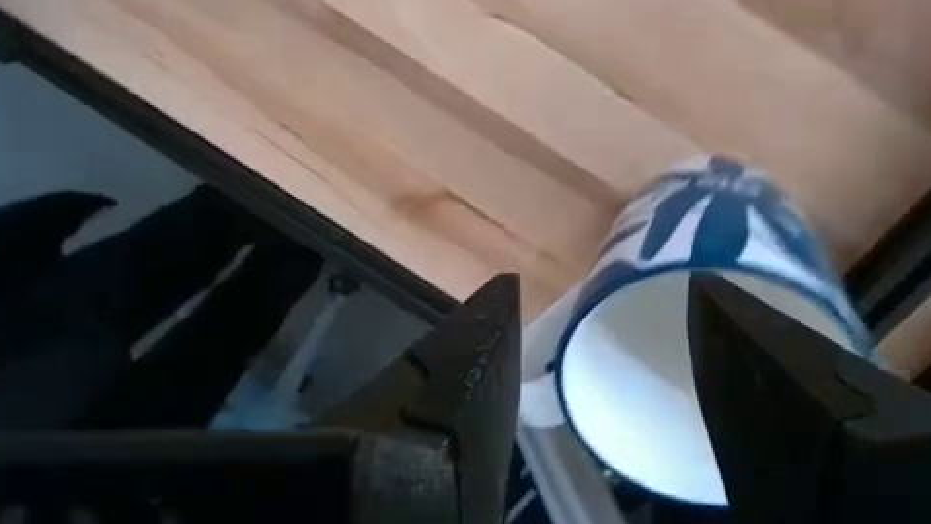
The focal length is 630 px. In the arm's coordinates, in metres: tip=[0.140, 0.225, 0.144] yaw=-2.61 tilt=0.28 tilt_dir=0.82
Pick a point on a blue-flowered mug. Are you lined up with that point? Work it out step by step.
Blue-flowered mug: pixel (711, 221)
Where the gripper would land: (681, 79)
Offset right in the picture ≈ 0.017 m
Offset up in the picture ≈ -0.017 m
Picture right, in the arm's axes = (cos(yaw), sin(yaw)) = (cos(-2.61), sin(-2.61)) = (-0.862, -0.507)
Picture up, in the arm's axes = (-sin(yaw), cos(yaw)) = (0.507, -0.862)
Move = offset right × picture right + offset up × picture up = 0.017 × (-0.862, -0.507) + (-0.017) × (0.507, -0.862) = (-0.023, 0.006) m
New position = tip + move = (0.140, 0.225) + (-0.023, 0.006) = (0.117, 0.231) m
Length of the move = √((-0.023)² + 0.006²) = 0.024 m
Lined up (within 0.02 m)? 0.024 ≥ 0.02, so no
